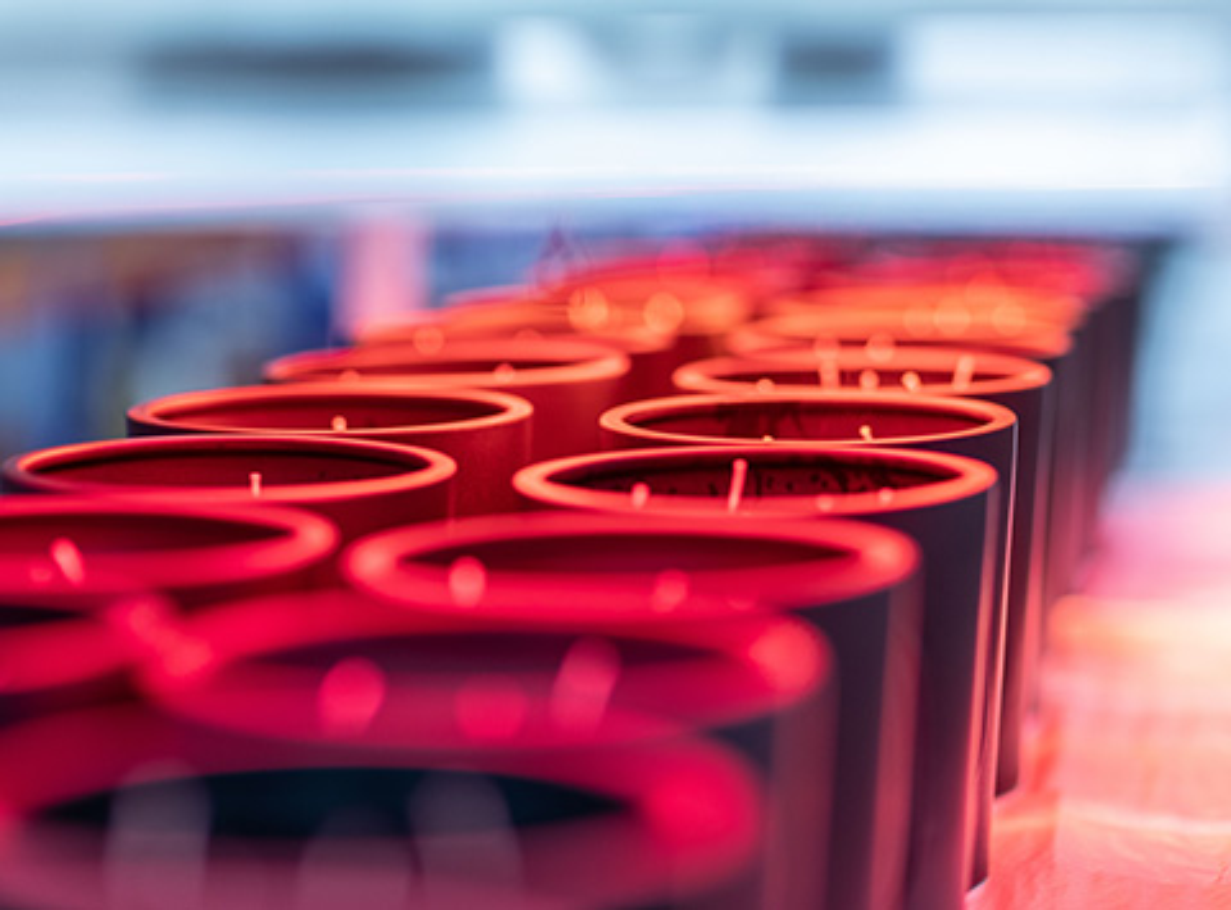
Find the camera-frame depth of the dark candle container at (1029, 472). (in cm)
about 76.1 centimeters
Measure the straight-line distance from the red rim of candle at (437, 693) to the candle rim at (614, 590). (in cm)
about 5.0 centimeters
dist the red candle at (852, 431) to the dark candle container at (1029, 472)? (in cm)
about 6.4 centimeters
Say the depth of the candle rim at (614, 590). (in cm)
about 48.3 centimeters
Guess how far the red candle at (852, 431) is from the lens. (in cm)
about 72.0 centimeters
